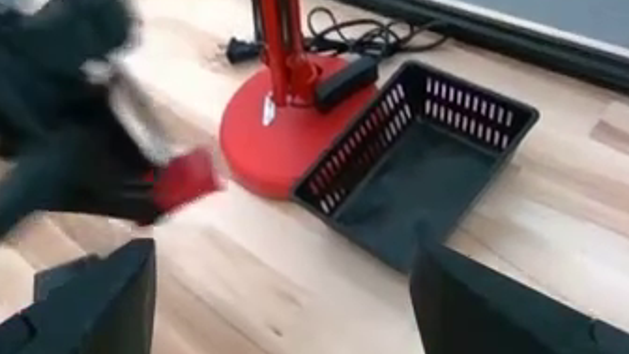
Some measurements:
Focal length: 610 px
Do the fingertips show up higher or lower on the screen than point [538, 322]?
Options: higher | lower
higher

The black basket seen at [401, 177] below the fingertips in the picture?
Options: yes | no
no

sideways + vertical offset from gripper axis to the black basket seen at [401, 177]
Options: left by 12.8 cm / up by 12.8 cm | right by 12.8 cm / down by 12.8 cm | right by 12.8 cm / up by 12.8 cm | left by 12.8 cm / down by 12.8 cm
right by 12.8 cm / down by 12.8 cm

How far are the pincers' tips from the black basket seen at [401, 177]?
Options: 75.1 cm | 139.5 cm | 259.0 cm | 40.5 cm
40.5 cm

